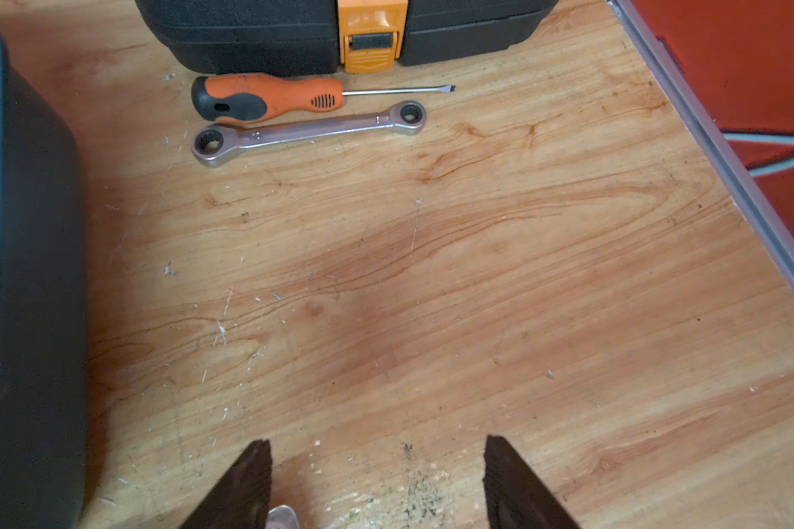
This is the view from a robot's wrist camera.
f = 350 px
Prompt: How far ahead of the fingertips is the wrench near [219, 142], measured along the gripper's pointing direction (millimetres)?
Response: The forward distance from the fingertips along the approach axis to the wrench near [219, 142] is 149 mm.

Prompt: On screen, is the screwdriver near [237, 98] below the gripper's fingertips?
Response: No.

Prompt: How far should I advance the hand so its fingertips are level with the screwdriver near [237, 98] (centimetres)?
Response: Along the gripper's pointing direction, the screwdriver near [237, 98] lies ahead of the fingertips by 15.0 cm.

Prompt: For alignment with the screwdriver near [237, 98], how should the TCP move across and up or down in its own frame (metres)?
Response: The alignment correction needed for the screwdriver near [237, 98] in the gripper frame is 0.081 m left and 0.074 m up.

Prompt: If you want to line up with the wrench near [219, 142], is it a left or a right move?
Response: Aligning the TCP with the wrench near [219, 142] requires a shift to the left.

